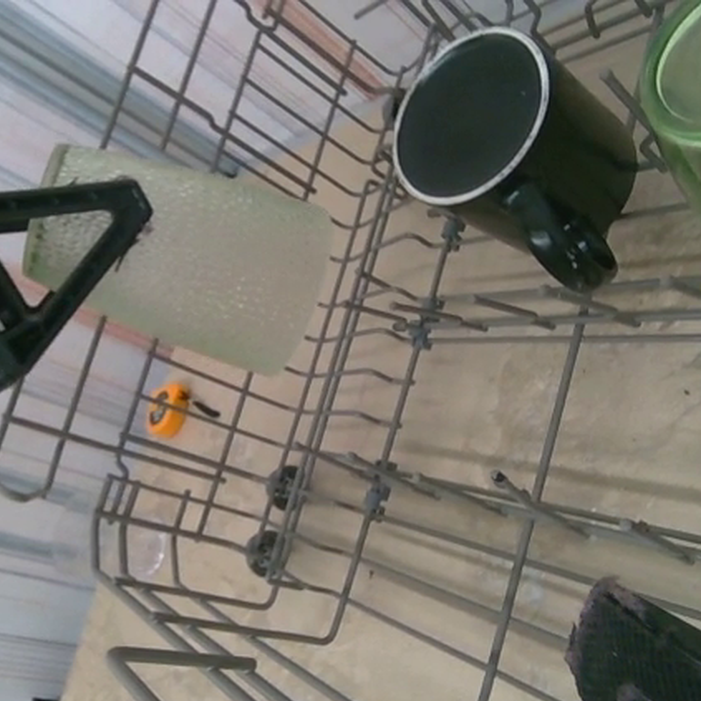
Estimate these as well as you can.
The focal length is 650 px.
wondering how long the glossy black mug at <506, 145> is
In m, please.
Roughly 0.121 meters.
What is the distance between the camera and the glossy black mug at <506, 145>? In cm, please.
Roughly 27.9 centimeters.
